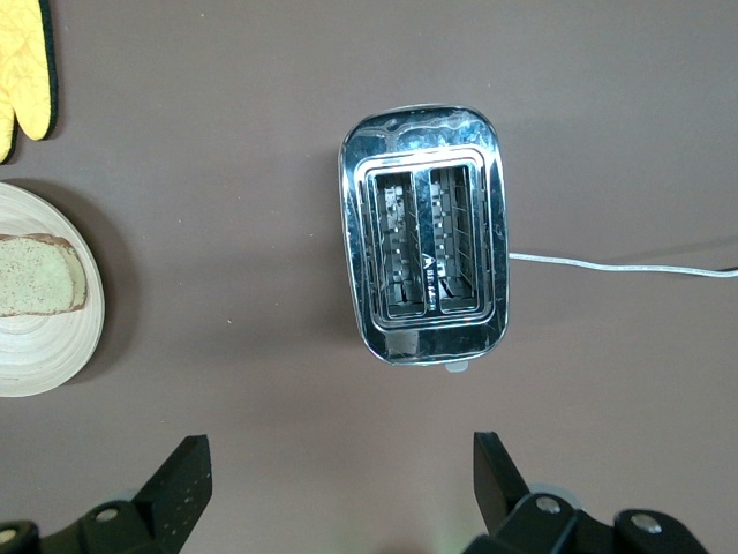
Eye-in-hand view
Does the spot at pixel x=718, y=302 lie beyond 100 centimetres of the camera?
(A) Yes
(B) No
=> (B) No
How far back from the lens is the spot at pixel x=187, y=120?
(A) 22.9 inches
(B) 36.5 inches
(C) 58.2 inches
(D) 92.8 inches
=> (A) 22.9 inches
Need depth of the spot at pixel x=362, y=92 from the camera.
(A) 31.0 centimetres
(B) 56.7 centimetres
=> (B) 56.7 centimetres
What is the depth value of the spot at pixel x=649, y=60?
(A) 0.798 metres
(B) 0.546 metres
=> (B) 0.546 metres
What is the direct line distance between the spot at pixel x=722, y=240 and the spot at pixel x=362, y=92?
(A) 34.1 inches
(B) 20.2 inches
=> (B) 20.2 inches
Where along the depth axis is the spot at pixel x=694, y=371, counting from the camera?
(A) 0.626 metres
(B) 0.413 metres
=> (A) 0.626 metres
